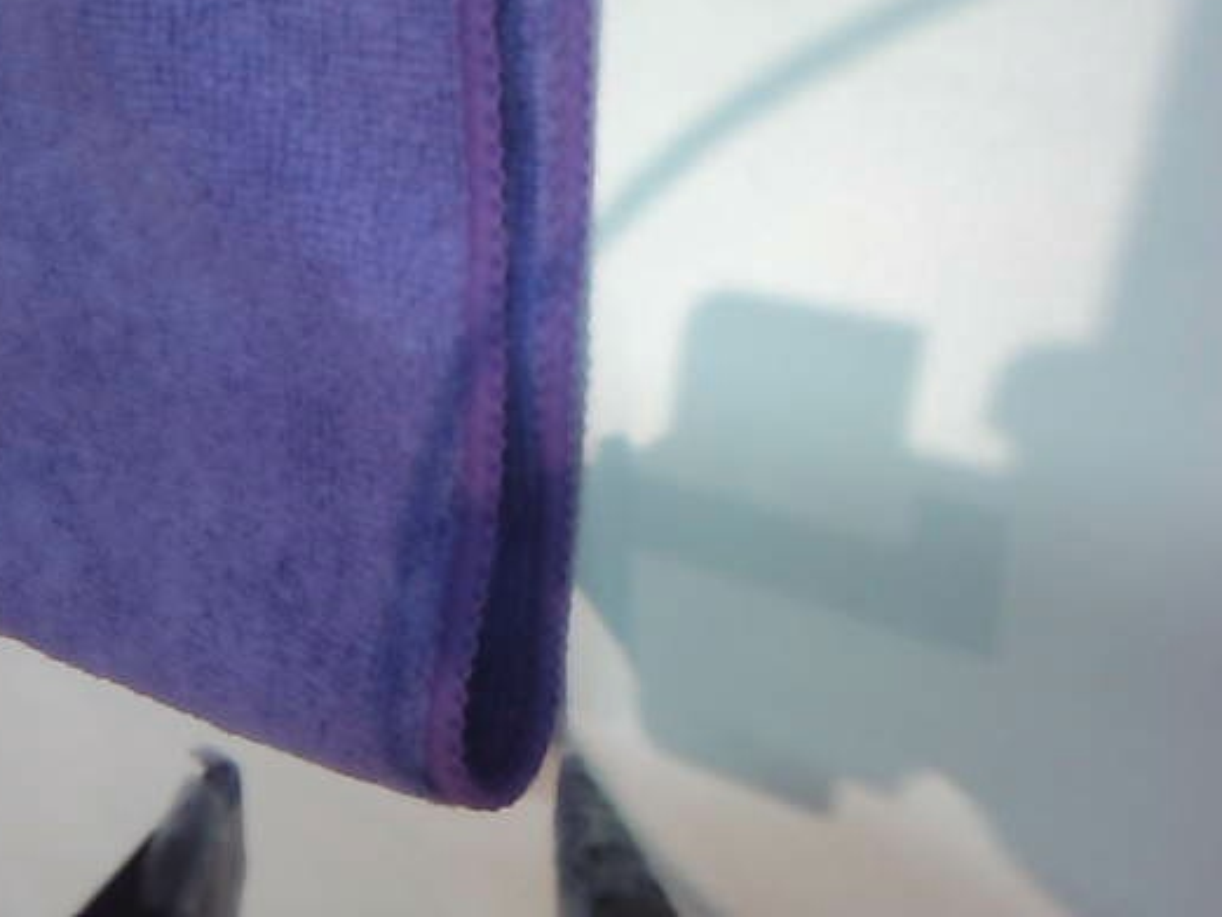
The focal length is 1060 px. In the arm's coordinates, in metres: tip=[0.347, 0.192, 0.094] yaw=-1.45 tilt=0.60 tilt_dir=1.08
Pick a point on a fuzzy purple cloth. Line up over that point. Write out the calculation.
Fuzzy purple cloth: pixel (170, 109)
Going straight down, the gripper lands at: (648, 550)
Error right in the picture ≈ -0.068 m
Error up in the picture ≈ 0.057 m
Picture right, in the arm's axes = (cos(yaw), sin(yaw)) = (cos(-1.45), sin(-1.45)) = (0.121, -0.993)
Picture up, in the arm's axes = (-sin(yaw), cos(yaw)) = (0.993, 0.121)
Move = error right × picture right + error up × picture up = -0.068 × (0.121, -0.993) + 0.057 × (0.993, 0.121) = (0.048, 0.074) m
New position = tip + move = (0.347, 0.192) + (0.048, 0.074) = (0.395, 0.266) m
Length of the move = √(0.048² + 0.074²) = 0.088 m
Lined up already (within 0.02 m)? 0.088 ≥ 0.02, so no
